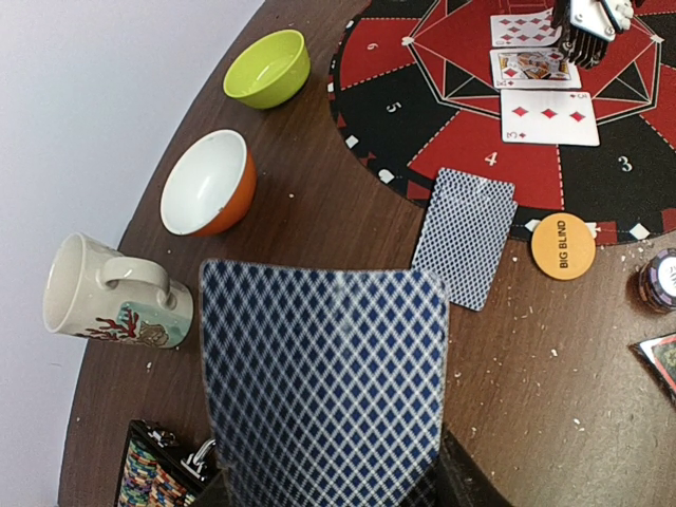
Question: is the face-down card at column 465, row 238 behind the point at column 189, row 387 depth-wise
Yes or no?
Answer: No.

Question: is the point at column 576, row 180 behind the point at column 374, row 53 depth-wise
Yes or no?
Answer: No.

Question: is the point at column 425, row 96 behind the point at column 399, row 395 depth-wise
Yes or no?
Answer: Yes.

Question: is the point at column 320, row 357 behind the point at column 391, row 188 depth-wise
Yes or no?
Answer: No.

